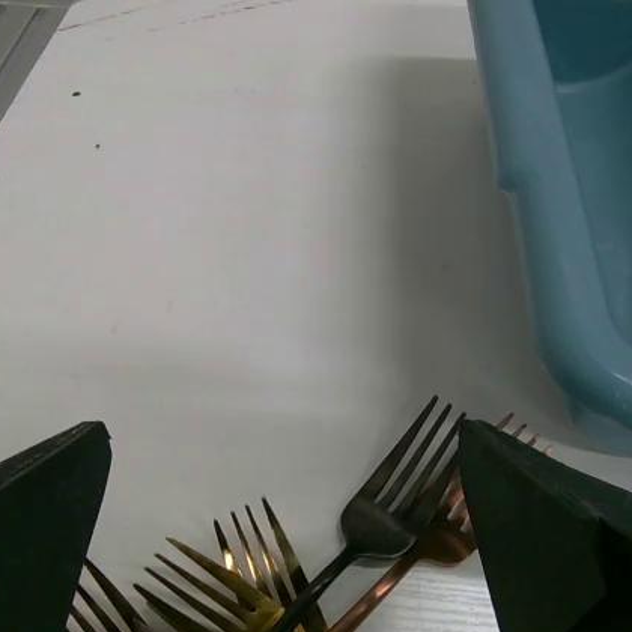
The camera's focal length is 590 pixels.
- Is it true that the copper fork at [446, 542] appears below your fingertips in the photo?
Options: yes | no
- yes
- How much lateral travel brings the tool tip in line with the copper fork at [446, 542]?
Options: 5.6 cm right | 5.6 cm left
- 5.6 cm right
